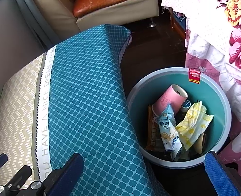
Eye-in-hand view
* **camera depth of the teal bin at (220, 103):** 285 mm
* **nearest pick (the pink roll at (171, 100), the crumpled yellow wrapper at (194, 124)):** The crumpled yellow wrapper
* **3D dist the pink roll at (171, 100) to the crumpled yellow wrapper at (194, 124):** 87 mm
